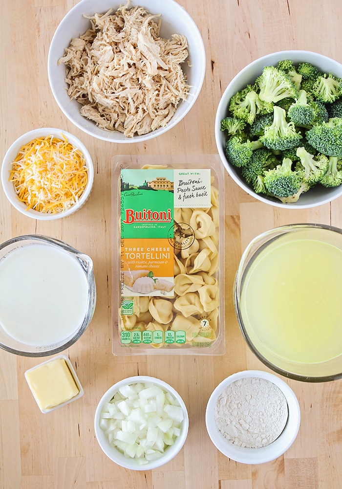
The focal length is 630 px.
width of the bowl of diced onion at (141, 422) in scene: 9.5 cm
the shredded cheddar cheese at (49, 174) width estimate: 7.5 cm
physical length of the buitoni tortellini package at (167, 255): 20.3 cm
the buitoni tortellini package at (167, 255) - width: 11.2 cm
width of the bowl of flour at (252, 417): 9.5 cm
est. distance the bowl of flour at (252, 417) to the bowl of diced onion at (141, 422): 11.4 cm
